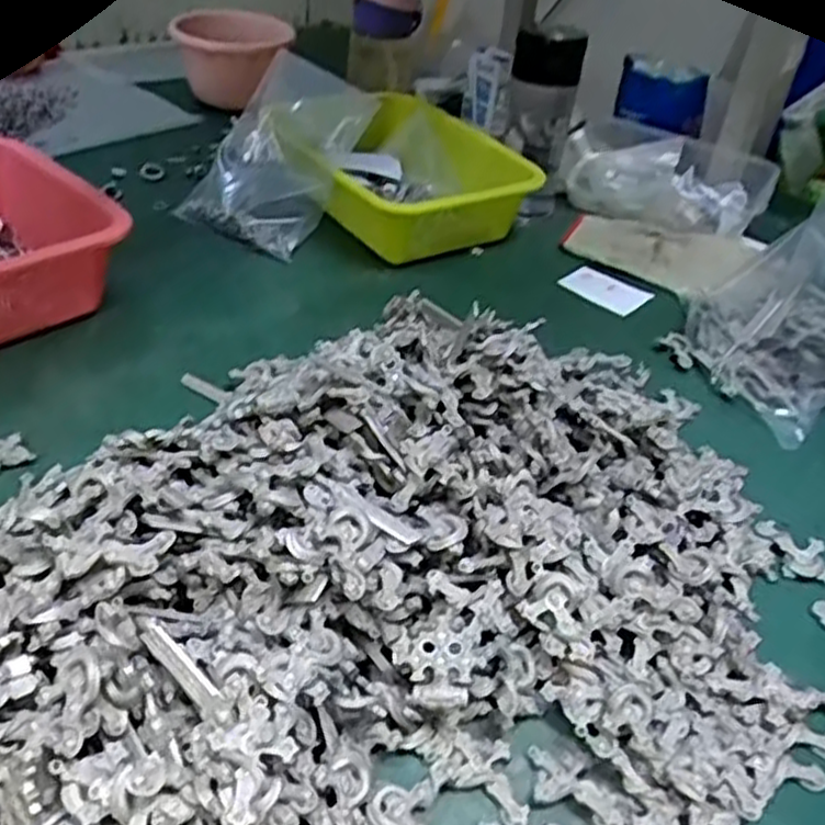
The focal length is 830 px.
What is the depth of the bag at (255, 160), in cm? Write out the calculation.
Opposite edges: (323, 69), (234, 238)
Actual size ≈ 18.7 cm
Size in the image = √((323 − 234)² + (238 − 69)²) = 191 px
Distance = focal length × actual size ÷ size in the image = 830 × 18.7 ÷ 191 = 81.3 cm
